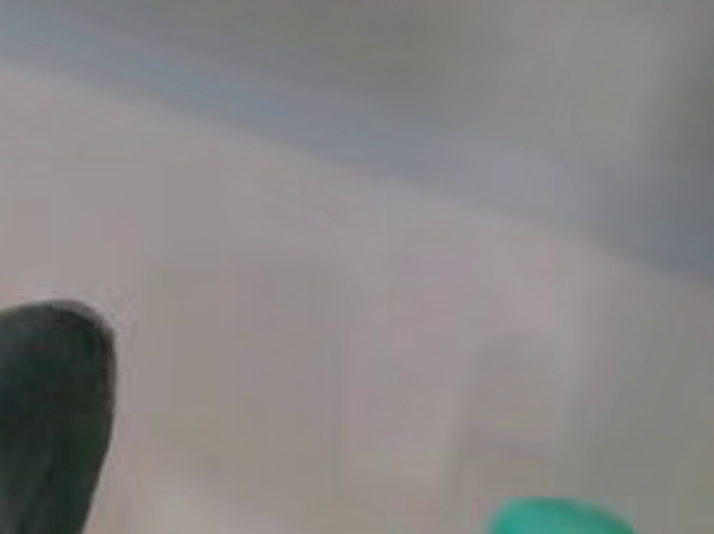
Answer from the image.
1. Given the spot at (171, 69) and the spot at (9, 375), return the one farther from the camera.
the spot at (171, 69)
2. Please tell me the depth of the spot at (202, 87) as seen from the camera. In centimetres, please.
21.1 cm
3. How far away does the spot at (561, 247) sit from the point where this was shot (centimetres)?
18.2 cm
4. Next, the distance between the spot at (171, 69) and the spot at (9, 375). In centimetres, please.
14.2 cm
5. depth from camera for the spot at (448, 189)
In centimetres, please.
19.0 cm
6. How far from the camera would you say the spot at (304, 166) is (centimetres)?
20.5 cm
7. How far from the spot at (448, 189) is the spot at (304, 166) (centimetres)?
3.1 cm
